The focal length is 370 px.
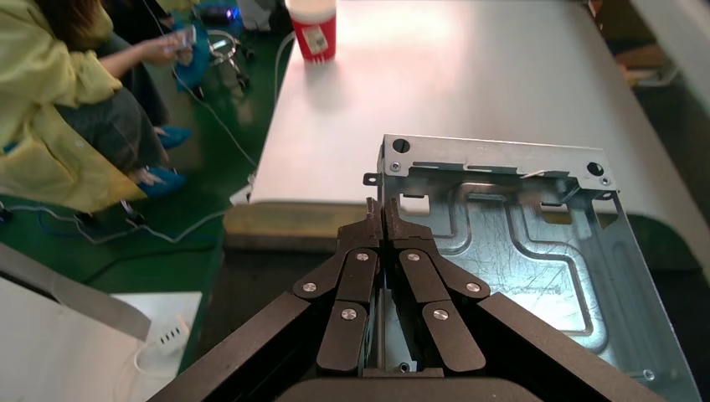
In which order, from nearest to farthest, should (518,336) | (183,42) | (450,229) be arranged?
(518,336)
(450,229)
(183,42)

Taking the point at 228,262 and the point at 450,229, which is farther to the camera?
the point at 228,262

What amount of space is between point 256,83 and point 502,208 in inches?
76.08

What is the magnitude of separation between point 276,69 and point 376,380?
2083mm

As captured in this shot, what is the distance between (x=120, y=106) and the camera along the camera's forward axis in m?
1.046

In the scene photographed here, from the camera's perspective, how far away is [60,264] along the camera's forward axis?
137.3 centimetres

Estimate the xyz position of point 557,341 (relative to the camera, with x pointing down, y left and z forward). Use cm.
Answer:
(3.0, -4.4, 8.0)

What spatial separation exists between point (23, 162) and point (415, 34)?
1036mm

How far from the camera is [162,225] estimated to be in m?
1.434

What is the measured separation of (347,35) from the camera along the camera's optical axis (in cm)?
70.4

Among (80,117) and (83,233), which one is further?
(83,233)

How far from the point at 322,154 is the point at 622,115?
0.436 m

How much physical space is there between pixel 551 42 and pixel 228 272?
64.4 cm

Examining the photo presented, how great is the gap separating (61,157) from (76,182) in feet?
0.316

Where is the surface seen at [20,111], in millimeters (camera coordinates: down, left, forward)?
(-231, 837, 898)

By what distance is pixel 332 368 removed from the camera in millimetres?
72

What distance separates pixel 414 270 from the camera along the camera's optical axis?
106mm

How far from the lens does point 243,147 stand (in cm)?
164.5

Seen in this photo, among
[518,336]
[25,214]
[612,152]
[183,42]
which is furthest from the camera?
[25,214]

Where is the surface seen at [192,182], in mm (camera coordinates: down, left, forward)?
(-96, 700, 1547)

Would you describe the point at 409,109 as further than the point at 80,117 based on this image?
No

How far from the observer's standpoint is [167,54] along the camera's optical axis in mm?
1174

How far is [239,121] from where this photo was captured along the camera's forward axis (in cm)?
174.6
